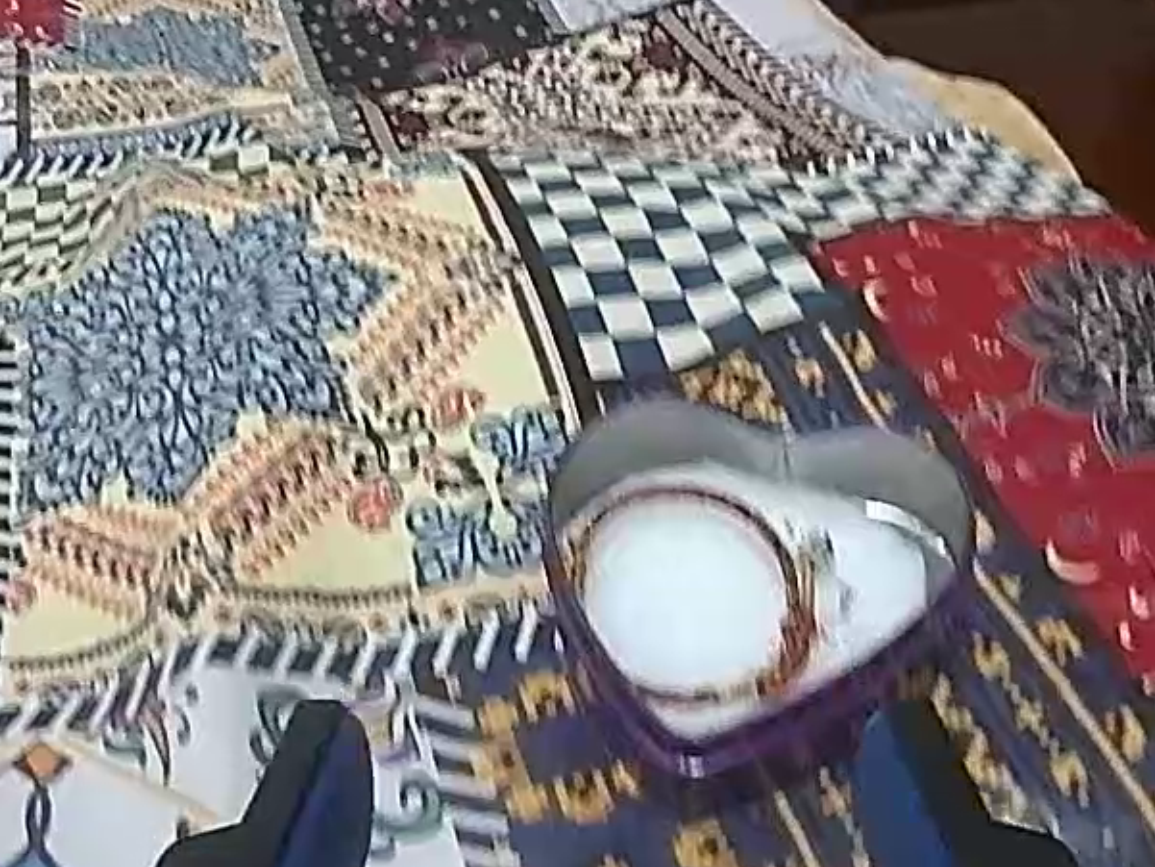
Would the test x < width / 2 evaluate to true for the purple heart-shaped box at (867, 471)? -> no
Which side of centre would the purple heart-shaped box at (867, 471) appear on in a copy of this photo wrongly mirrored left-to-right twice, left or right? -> right
